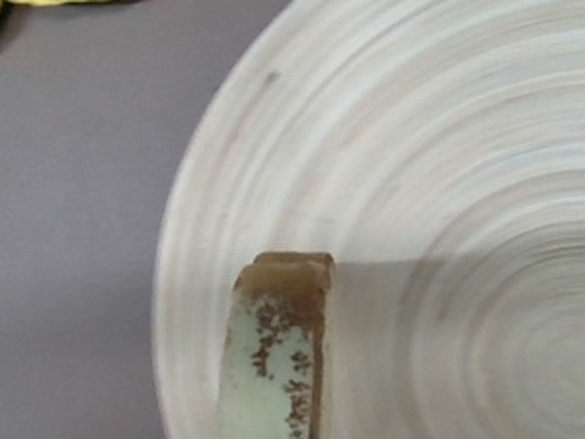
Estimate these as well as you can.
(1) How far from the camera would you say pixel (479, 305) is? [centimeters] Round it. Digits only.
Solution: 27
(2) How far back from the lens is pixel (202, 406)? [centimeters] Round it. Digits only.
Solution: 29
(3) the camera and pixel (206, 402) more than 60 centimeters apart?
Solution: No
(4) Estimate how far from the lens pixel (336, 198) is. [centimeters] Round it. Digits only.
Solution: 27
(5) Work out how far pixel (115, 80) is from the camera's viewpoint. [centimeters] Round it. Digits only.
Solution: 34
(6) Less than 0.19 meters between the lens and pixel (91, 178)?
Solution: No
